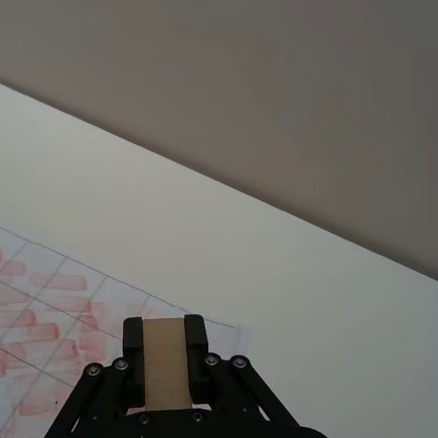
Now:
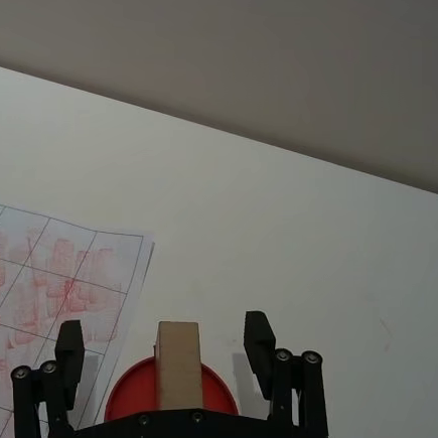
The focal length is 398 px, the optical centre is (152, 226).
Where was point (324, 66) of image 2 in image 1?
[436, 188]
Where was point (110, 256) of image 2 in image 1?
hidden
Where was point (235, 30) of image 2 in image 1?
[349, 141]
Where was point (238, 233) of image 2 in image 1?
[330, 338]
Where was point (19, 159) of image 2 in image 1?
[121, 228]
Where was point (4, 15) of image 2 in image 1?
[122, 89]
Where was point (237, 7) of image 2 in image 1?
[356, 122]
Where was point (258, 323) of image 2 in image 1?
on the gripper
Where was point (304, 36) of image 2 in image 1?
[420, 158]
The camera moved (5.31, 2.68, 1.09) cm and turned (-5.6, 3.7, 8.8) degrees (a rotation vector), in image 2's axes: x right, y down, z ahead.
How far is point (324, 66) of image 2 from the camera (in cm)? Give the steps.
Match in image 1: (436, 188)
Lens distortion: small
Without the rotation = (436, 188) rotated by (5.6, -3.7, -8.8) degrees = (392, 110)
Shift in x = 392 - 324 = 68 px
Pixels from centre = 392 - 152 = 240 px
Depth = (focal length × move right - pixels from centre × move ahead) / shift = (398 × 5.31 - 240 × 1.09) / 68 = (2113.38 - 261.6) / 68 = 1851.78 / 68 = 27.2 cm
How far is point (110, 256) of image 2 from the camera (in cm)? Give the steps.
Match in image 1: hidden, so can't triangulate
Depth ≈ 25.1 cm
